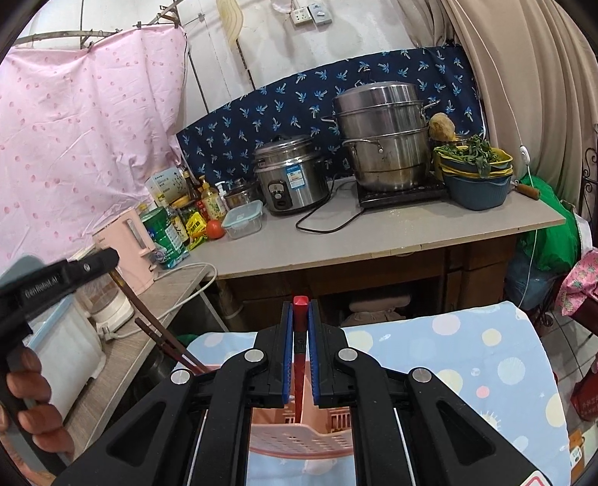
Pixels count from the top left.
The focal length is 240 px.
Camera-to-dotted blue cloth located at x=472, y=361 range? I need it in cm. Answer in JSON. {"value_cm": 23.9}
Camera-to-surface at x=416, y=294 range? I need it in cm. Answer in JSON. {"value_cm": 99.3}
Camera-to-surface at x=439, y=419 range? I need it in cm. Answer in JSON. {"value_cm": 4.0}
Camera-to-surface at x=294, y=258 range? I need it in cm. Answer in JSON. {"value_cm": 59.3}
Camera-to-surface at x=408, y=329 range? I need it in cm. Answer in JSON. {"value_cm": 33.8}
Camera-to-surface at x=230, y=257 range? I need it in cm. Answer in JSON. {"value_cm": 70.8}
